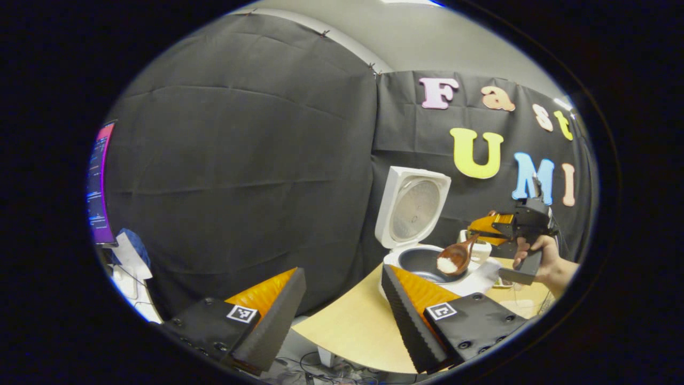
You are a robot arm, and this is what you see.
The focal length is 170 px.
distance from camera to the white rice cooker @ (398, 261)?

39.3 cm

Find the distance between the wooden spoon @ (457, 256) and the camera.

25.8 cm

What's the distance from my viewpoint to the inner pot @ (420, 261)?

49.0 cm

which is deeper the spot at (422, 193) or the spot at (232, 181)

the spot at (232, 181)

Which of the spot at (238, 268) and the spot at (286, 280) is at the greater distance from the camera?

the spot at (238, 268)

